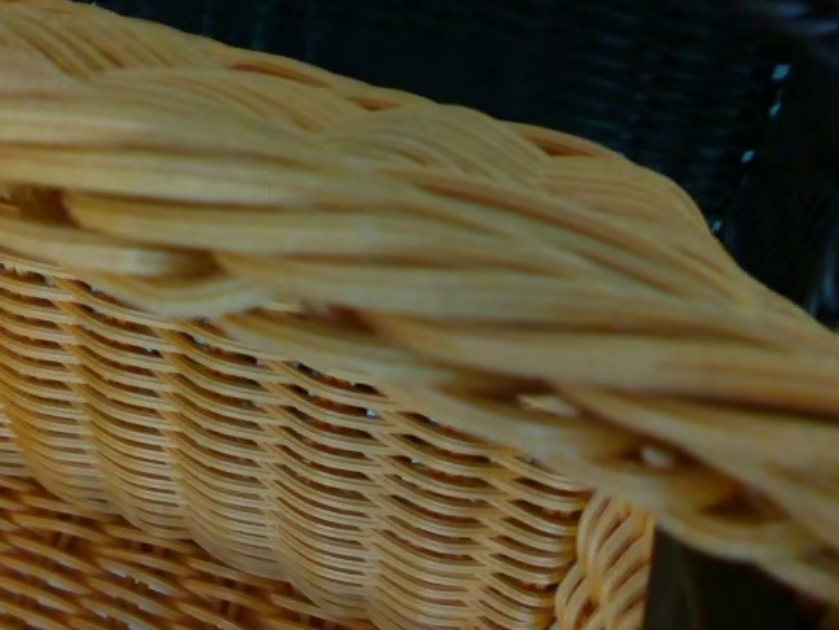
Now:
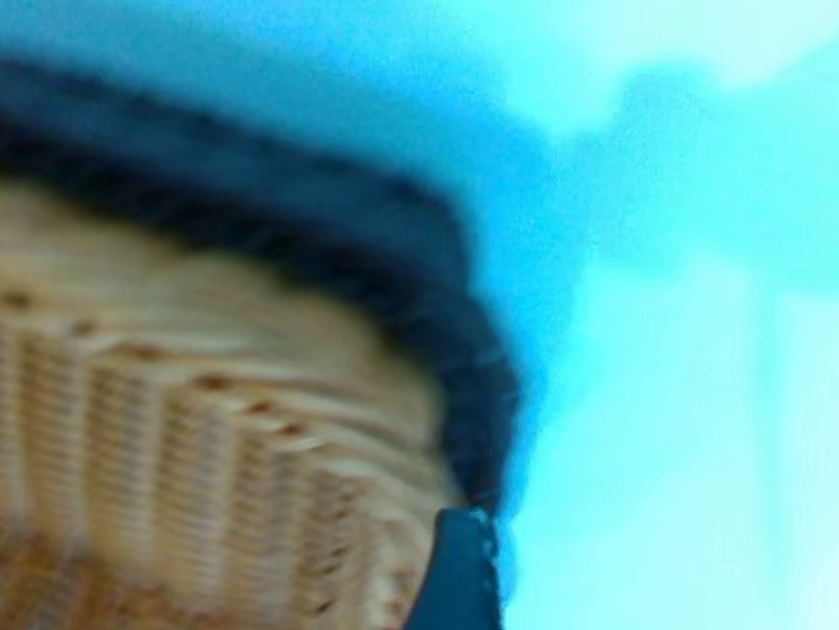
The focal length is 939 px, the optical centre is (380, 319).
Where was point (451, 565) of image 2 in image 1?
on the gripper
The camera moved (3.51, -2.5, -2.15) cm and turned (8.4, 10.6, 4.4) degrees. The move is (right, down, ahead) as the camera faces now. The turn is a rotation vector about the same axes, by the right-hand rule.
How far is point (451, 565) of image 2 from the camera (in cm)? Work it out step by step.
In image 1: it moves with the camera, so can't triangulate
Depth ≈ 10.7 cm
